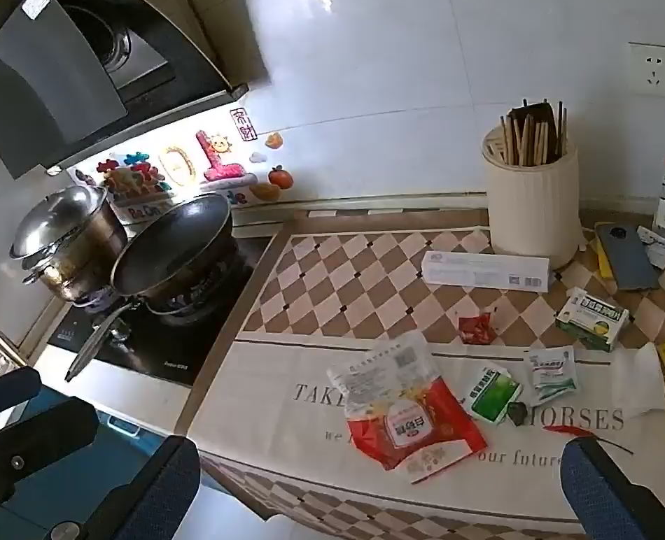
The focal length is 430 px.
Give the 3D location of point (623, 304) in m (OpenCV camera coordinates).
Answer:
(0.458, 0.046, 0.562)

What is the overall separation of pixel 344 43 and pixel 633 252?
0.617 metres

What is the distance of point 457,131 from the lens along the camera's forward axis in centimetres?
71.7

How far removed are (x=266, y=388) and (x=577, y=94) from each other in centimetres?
70.6

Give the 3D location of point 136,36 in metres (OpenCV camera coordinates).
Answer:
(-0.368, -0.435, 0.642)

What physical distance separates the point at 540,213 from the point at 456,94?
0.252 metres

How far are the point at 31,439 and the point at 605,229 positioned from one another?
824mm

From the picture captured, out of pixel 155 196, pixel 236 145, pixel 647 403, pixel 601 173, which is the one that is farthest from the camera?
pixel 155 196

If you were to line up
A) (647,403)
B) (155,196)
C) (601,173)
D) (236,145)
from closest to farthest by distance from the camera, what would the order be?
(647,403) → (601,173) → (236,145) → (155,196)

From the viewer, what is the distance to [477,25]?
561mm

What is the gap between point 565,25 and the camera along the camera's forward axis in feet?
1.627

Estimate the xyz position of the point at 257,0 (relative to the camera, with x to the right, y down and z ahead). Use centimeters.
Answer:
(-14.7, -48.6, 65.0)

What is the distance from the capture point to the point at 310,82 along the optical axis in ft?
2.467

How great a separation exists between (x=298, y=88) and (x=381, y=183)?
0.262 m

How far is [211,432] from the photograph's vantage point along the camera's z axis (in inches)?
25.70

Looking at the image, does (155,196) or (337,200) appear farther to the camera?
(155,196)

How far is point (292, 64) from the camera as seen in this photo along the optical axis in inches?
28.91

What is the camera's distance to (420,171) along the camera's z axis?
0.814 meters

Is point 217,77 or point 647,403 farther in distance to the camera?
point 217,77

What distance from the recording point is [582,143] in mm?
626

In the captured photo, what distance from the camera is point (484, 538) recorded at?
0.472 meters

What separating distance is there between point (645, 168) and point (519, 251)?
0.966 feet
